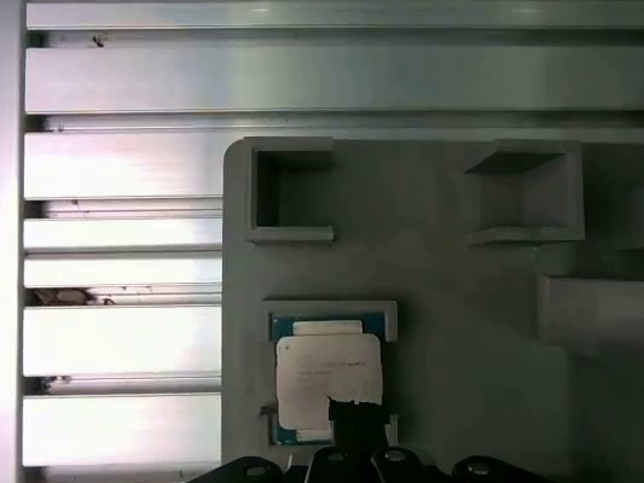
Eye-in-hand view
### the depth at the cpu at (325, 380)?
Roughly 19.5 cm.

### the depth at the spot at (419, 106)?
Roughly 22.2 cm.

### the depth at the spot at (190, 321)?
Roughly 21.6 cm.

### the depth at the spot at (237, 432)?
Roughly 20.7 cm.

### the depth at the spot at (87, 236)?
Roughly 21.8 cm.

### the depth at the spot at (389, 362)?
Roughly 21.1 cm.

